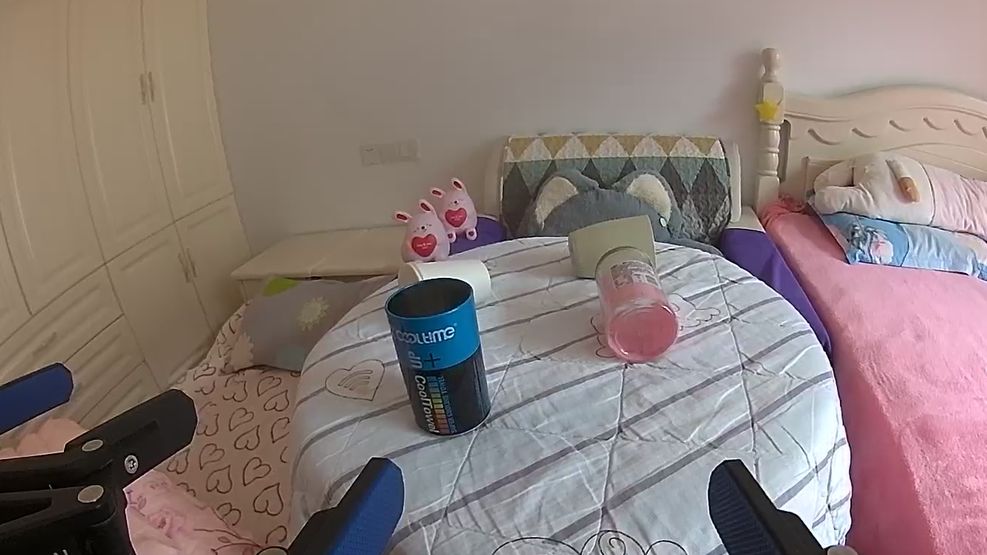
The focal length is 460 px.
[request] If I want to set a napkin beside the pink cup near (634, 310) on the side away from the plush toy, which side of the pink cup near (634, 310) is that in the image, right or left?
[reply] Left
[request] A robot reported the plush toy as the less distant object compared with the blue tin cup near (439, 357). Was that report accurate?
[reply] No
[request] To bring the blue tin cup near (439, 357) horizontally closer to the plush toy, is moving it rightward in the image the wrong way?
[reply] No
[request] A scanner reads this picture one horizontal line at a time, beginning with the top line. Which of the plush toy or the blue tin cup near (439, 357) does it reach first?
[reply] The plush toy
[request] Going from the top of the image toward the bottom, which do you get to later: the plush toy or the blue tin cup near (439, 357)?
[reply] The blue tin cup
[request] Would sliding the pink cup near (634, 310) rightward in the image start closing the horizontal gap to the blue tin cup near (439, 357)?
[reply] No
